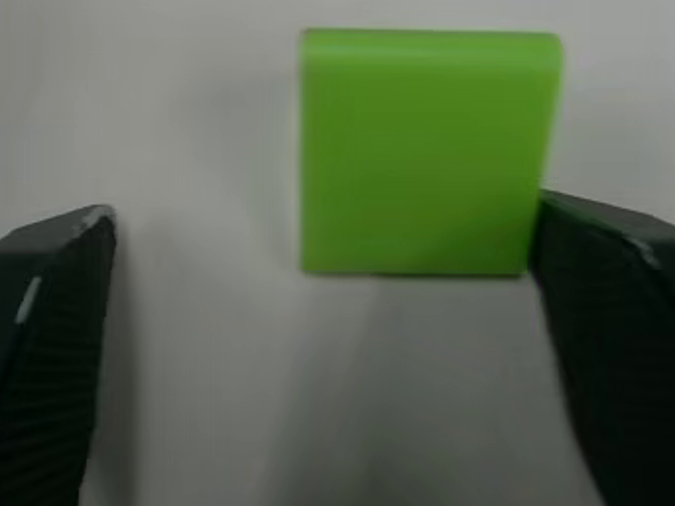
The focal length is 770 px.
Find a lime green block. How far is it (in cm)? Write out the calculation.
Location: (428, 152)
Edges: (300, 153), (548, 153)
Apparent size = 548 - 300 = 248 px
Physical size: about 3.0 cm
Depth = focal length * physical size / apparent size = 770 * 3.0 / 248 = 9.3 cm
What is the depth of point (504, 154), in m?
0.091
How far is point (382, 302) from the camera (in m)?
0.096
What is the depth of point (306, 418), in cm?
9.0
